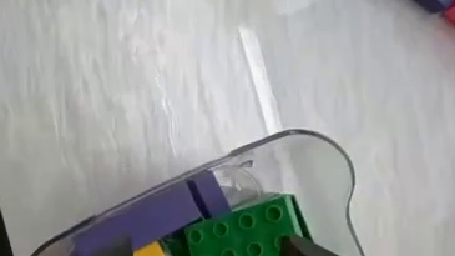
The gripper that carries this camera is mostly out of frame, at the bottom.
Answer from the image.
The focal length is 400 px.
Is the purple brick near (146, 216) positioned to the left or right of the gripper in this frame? left
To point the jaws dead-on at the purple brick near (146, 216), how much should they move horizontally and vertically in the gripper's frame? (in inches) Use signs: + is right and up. (-1.0, -2.1)
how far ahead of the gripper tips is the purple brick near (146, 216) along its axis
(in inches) 5.1
